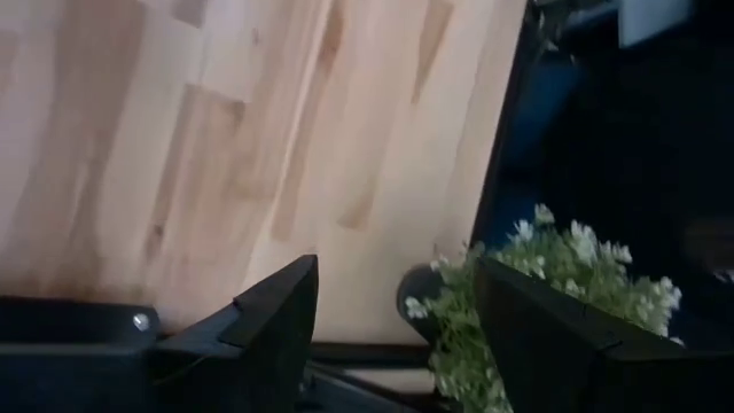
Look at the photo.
The straight-line distance between the gripper tips and the plant at 564,257 is 19.2 cm.
